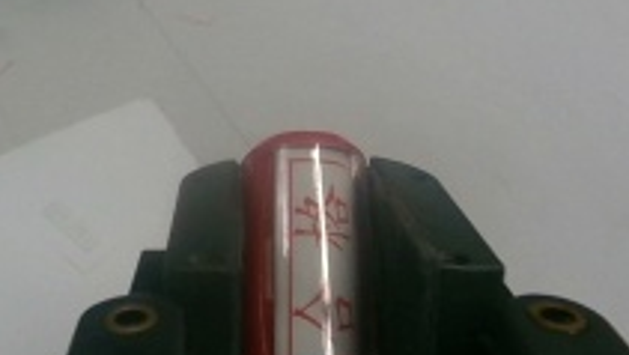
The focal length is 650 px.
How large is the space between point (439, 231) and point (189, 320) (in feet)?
0.11

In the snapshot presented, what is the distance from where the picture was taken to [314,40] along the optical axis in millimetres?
343

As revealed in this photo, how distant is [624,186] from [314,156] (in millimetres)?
250

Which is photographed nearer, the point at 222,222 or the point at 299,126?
the point at 222,222

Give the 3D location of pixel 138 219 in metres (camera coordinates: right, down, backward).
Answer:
(-0.075, 0.018, -0.267)

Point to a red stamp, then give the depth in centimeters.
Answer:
[308, 275], 8.8 centimeters

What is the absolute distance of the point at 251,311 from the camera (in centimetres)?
8.7

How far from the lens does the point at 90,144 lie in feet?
0.94

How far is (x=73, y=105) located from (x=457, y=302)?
0.879 ft

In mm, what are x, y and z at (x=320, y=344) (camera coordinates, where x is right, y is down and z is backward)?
(1, 22, -85)

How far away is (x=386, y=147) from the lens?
30.4 centimetres

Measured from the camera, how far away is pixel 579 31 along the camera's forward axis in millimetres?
364

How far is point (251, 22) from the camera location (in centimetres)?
34.7

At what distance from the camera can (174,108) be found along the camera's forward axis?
307 mm

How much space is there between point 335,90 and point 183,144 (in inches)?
3.17

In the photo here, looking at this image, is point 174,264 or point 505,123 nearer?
point 174,264

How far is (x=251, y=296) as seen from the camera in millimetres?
88

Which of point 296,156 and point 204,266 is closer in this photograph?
point 204,266
